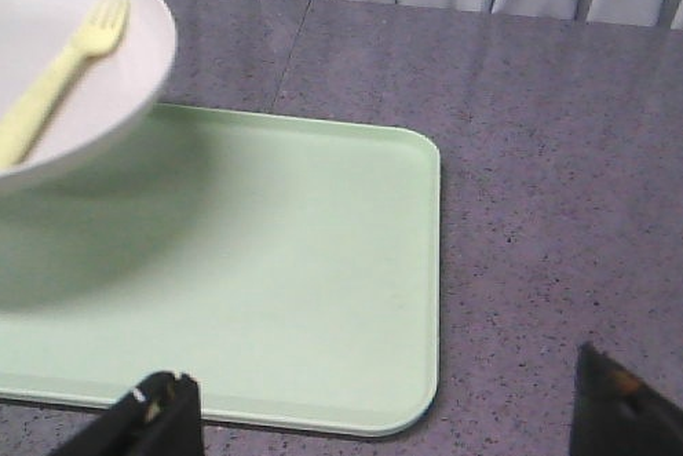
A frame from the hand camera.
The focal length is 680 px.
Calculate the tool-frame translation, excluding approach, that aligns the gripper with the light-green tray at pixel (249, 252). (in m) To line the gripper up with the light-green tray at pixel (249, 252) in its own frame, it should move 0.079 meters to the left and 0.091 meters down.
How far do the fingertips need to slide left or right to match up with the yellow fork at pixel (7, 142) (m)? Relative to the jaws, the side-to-side position of the yellow fork at pixel (7, 142) is 0.205 meters to the left.
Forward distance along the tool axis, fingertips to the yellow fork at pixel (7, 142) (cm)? For the fingertips to be even with the yellow fork at pixel (7, 142), the arm must advance 27.2 centimeters.
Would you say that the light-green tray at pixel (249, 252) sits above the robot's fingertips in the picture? Yes.
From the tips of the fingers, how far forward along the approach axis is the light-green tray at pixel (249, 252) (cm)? The along-axis distance from the fingertips to the light-green tray at pixel (249, 252) works out to 29.3 centimeters.
